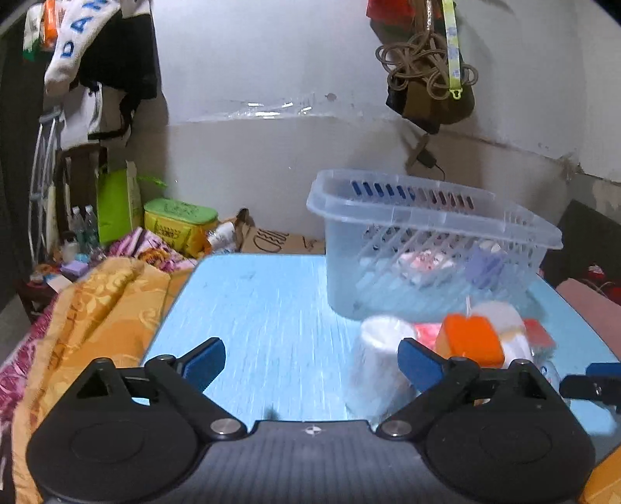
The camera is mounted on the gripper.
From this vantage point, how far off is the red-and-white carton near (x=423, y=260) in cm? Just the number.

25.1

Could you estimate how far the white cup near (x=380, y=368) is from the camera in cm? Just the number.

16.9

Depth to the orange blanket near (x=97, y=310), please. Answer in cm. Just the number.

61.6

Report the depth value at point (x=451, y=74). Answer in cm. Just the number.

55.3

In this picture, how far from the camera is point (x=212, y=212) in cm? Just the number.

104.0

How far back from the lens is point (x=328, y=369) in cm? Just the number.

24.1

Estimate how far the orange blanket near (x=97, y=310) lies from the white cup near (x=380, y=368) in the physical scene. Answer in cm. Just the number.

75.6

